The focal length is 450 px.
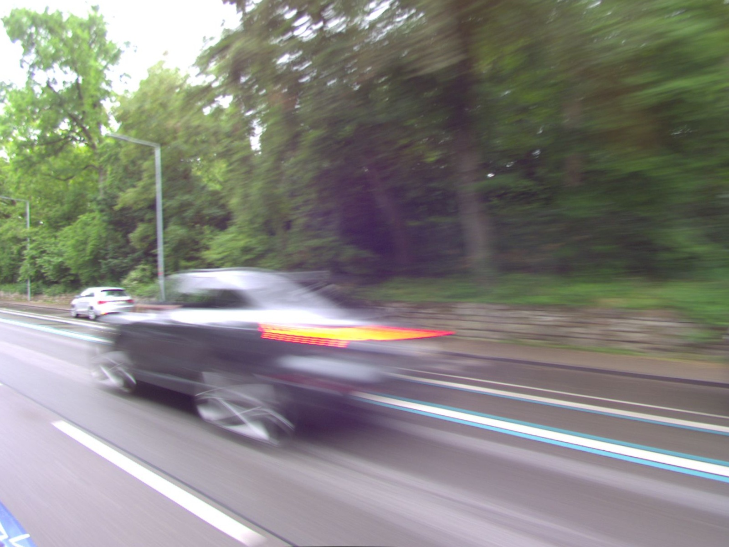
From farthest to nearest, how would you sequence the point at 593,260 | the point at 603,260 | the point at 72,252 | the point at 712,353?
the point at 72,252 > the point at 593,260 > the point at 603,260 > the point at 712,353

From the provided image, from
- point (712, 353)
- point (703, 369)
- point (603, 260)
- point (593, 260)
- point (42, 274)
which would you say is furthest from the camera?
point (42, 274)

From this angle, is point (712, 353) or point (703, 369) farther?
point (712, 353)

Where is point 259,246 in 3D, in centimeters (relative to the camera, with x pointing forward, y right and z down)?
(1902, -445, -110)

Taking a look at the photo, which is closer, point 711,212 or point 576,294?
point 576,294

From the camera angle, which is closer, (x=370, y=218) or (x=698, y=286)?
(x=698, y=286)

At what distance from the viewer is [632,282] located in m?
11.2

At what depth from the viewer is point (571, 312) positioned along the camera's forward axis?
1070cm

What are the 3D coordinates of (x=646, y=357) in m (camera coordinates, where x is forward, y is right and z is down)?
(9.41, 5.66, 1.63)

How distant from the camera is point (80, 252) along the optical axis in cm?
2908

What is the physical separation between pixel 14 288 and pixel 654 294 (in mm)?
51583

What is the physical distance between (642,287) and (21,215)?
48.5m

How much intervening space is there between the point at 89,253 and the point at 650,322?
28.6 meters

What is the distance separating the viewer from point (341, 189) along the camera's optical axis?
696 inches

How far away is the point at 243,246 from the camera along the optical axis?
19283mm

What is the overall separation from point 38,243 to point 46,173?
10361mm

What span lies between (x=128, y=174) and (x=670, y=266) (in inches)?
1101

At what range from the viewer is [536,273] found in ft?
42.9

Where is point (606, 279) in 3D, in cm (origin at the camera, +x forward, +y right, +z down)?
(1169, 604, 15)

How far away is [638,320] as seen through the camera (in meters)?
9.88

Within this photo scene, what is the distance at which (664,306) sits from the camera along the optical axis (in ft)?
31.9

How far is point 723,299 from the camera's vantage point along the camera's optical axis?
9.08 metres

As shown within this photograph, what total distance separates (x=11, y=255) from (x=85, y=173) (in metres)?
10.7
